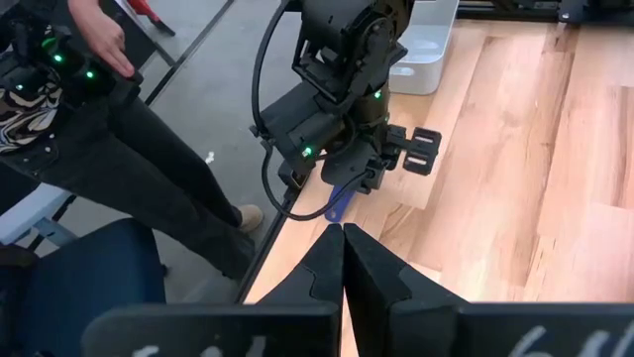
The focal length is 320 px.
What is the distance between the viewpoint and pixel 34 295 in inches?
38.23

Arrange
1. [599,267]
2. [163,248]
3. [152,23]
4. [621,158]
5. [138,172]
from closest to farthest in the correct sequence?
1. [599,267]
2. [621,158]
3. [138,172]
4. [163,248]
5. [152,23]

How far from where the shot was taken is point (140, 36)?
2.24 meters

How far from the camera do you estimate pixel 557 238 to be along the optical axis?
1.313ft

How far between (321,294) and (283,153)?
239mm

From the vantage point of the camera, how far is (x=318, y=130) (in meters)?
0.29

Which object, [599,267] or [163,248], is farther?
[163,248]

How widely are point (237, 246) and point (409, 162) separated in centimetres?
96.8

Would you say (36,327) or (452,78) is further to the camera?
(36,327)

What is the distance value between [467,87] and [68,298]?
45.65 inches

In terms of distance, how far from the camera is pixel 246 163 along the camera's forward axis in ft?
5.61

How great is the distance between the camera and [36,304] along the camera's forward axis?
951 millimetres

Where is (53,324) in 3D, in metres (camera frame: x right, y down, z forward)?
(-0.737, 0.406, 0.898)

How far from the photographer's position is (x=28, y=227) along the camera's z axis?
36.56 inches

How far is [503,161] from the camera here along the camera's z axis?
0.47 meters

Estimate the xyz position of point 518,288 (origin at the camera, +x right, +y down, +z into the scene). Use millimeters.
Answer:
(248, 130, 386)

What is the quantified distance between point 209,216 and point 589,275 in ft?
3.23
